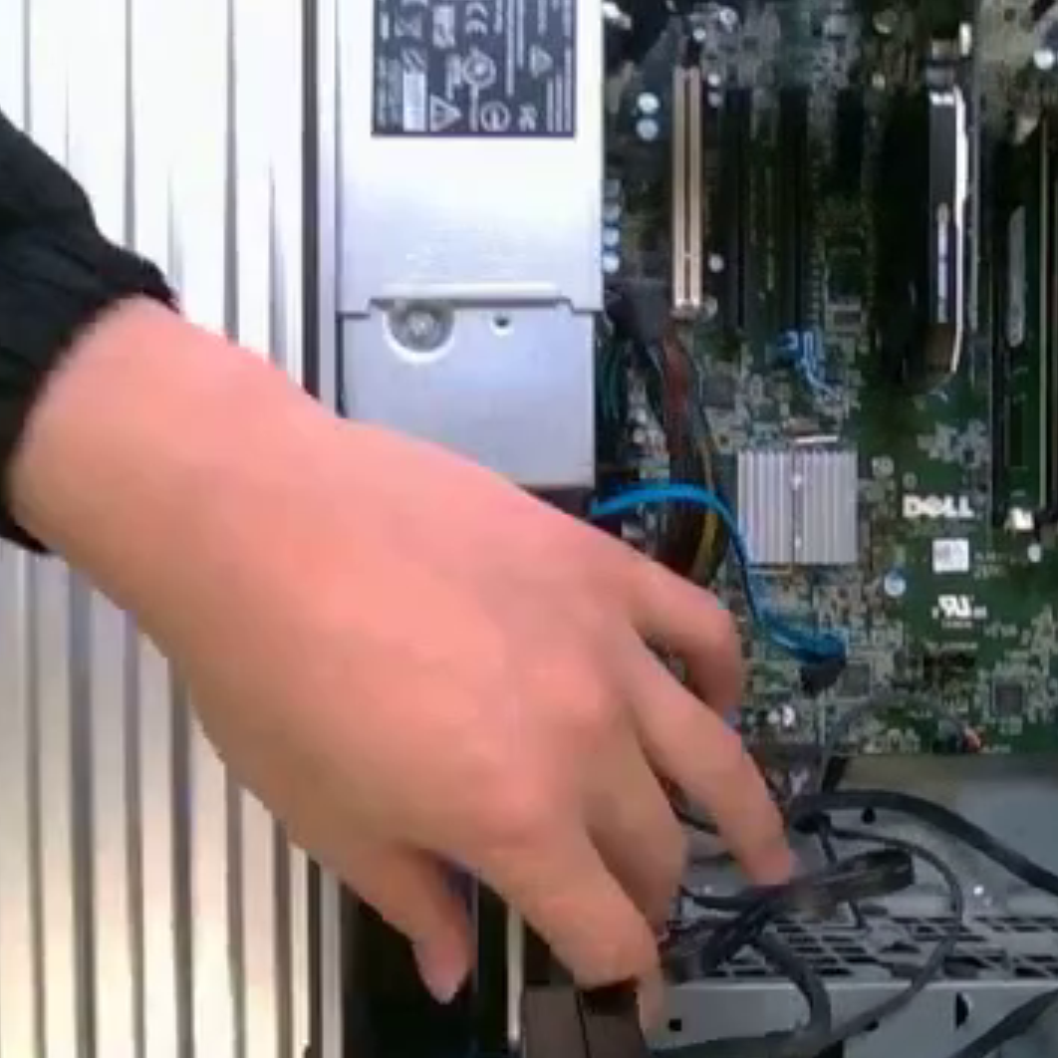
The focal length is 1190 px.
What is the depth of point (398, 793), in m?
0.236
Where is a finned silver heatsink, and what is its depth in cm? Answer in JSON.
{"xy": [793, 491], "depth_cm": 43.5}
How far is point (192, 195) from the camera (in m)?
0.458
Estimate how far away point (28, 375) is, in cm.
21.7
